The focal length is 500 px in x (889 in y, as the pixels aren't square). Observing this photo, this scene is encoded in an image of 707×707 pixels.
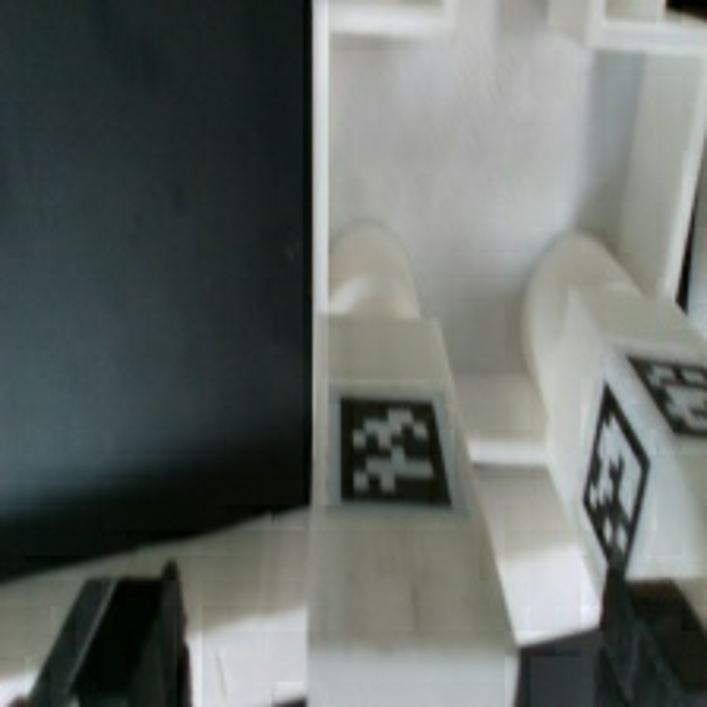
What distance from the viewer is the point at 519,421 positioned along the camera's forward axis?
0.537 ft

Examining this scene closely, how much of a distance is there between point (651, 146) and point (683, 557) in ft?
0.271

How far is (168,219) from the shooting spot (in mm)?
161

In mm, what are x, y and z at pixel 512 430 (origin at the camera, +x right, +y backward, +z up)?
(50, -162, -15)

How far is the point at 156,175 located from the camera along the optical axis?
15.7cm

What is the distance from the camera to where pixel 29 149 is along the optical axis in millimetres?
154

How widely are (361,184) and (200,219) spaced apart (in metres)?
0.052

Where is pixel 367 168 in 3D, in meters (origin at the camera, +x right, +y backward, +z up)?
(0.003, -0.159, 0.032)

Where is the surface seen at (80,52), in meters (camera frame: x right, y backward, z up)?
(-0.082, -0.147, 0.049)

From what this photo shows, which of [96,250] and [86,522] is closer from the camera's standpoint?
[96,250]

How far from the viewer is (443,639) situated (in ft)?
0.246

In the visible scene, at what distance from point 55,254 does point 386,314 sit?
0.110m

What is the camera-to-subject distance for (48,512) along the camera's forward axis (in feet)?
0.607

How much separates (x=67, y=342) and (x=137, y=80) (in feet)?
0.190

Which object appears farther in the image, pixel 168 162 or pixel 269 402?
pixel 269 402

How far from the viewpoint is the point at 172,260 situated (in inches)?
6.47

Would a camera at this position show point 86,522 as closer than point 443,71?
No

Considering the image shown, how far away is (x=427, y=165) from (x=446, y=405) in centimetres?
6.5

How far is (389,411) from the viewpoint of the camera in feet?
0.343

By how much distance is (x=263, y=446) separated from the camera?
18.2 centimetres

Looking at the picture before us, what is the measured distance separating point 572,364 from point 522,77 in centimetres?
5.2
